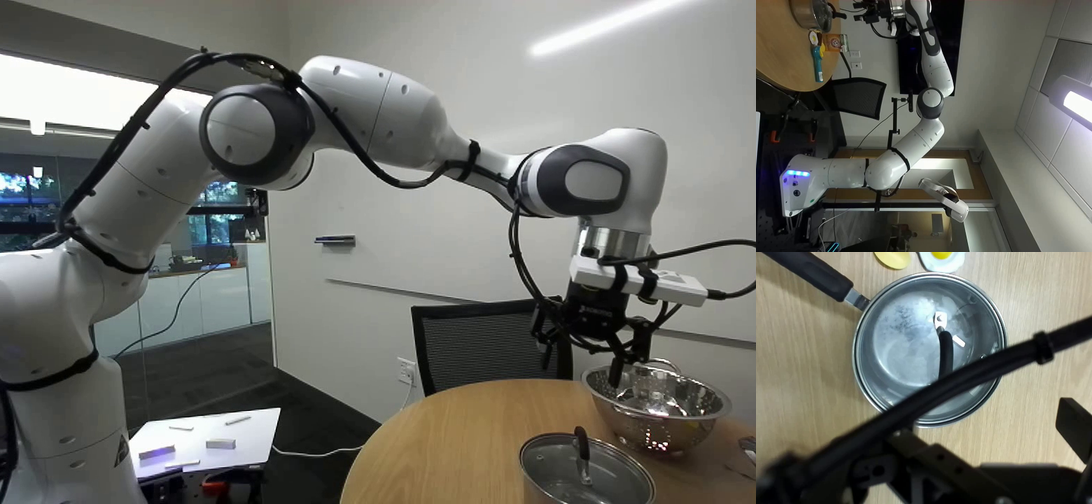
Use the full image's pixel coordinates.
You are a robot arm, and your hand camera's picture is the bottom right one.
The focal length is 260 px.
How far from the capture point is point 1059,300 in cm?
39.3

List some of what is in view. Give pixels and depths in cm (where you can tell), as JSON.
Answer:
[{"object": "toy fried egg", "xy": [942, 260]}, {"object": "black arched lid knob", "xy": [945, 351], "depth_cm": 23.3}, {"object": "steel pot", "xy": [895, 346], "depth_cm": 37.0}]

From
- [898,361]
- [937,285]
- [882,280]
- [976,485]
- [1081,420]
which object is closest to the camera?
[976,485]

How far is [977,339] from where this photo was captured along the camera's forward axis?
0.363 meters

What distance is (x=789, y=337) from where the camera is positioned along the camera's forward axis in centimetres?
34.4

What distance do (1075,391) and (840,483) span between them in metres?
0.474

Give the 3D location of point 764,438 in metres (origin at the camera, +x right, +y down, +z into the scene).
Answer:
(-0.227, 0.086, 0.380)

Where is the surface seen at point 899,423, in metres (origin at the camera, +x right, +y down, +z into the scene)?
(-0.009, 0.017, 0.098)

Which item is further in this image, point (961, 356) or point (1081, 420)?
point (961, 356)

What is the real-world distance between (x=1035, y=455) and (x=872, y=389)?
0.360 m

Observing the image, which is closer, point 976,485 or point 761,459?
point 976,485

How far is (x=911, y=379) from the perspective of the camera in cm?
38.7

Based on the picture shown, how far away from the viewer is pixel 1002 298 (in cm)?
37.9

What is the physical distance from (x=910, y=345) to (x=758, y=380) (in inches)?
8.13

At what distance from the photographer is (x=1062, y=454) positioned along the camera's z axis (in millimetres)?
494

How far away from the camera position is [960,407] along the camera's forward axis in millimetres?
332

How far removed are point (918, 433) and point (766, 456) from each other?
0.226 m

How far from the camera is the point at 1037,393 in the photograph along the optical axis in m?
0.441
